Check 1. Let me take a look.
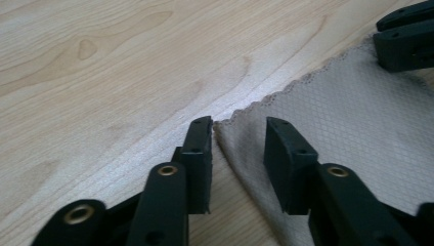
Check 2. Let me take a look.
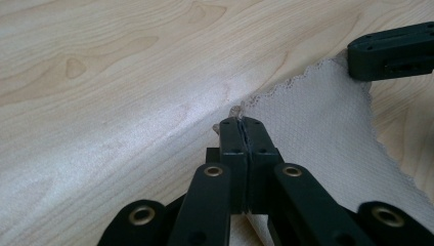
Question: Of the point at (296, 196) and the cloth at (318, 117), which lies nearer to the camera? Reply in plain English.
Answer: Between the point at (296, 196) and the cloth at (318, 117), the lens is nearest to the point at (296, 196).

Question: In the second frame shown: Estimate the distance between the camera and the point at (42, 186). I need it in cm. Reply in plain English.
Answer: The camera sees the point at (42, 186) at a depth of 11.0 cm.

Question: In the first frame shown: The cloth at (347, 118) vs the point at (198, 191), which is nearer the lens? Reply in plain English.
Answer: Of the cloth at (347, 118) and the point at (198, 191), nearest the camera position is the point at (198, 191).

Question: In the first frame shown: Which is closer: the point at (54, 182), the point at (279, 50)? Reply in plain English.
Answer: Comparing how far the point at (54, 182) and the point at (279, 50) are from the camera, the nearer is the point at (54, 182).

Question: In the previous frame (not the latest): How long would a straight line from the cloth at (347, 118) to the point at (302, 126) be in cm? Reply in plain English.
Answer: The cloth at (347, 118) and the point at (302, 126) sit about 2.7 cm from each other.

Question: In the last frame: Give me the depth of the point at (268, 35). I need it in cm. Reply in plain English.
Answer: The point at (268, 35) appears at a camera distance of 18.6 cm.

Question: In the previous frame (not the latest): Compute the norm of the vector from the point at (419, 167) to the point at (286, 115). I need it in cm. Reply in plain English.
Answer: In the real scene, the point at (419, 167) and the point at (286, 115) are separated by 7.0 cm, point to point.

